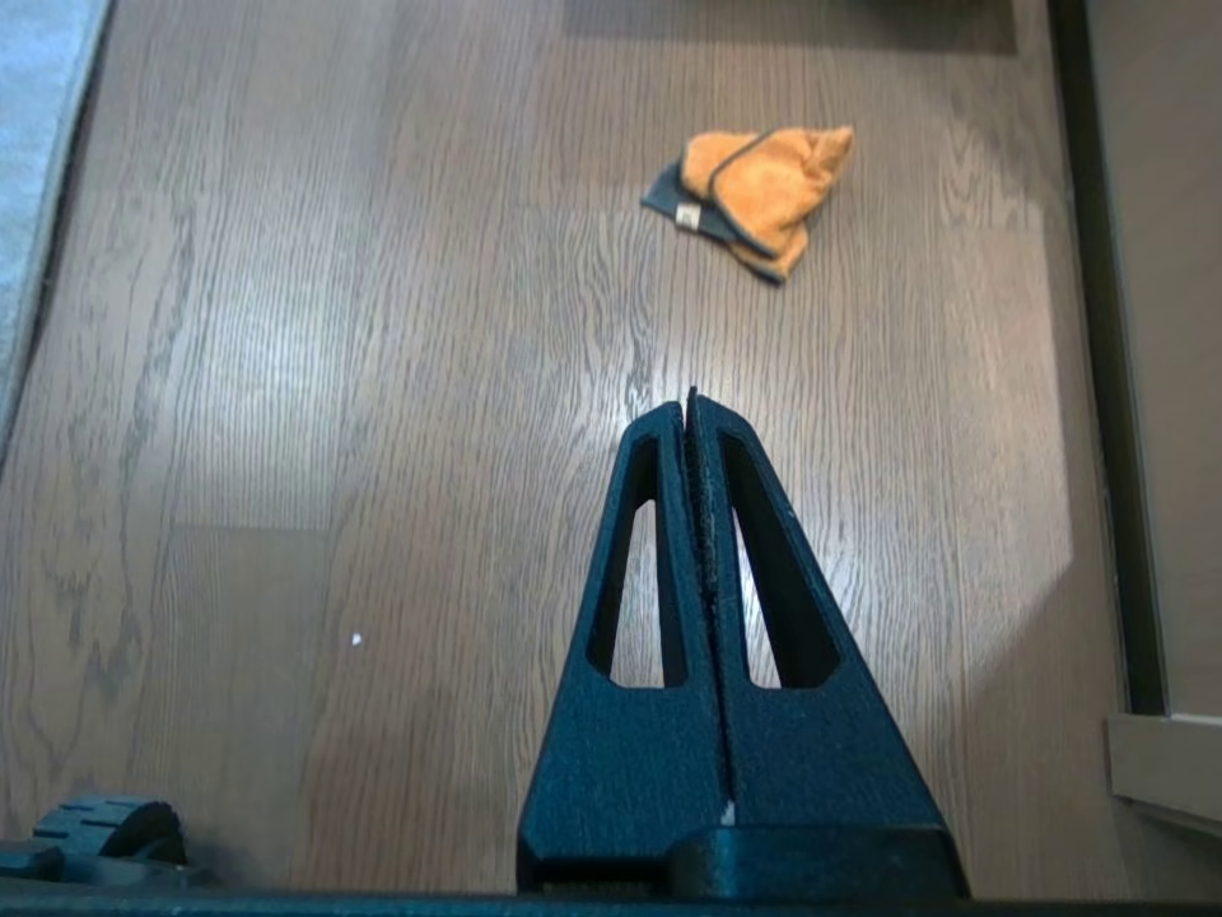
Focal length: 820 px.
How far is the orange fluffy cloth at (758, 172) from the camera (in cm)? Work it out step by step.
Actual span ~ 12.2 cm
Endpoints: (698, 135), (815, 207)
Span in pixels = sqrt((815 - 698)**2 + (207 - 135)**2) = 137 px
Distance from the camera = focal length * actual span / span in pixels = 820 * 12.2 / 137 = 73.0 cm
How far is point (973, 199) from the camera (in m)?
0.750
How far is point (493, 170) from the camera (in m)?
0.743
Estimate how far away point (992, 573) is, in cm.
65.9
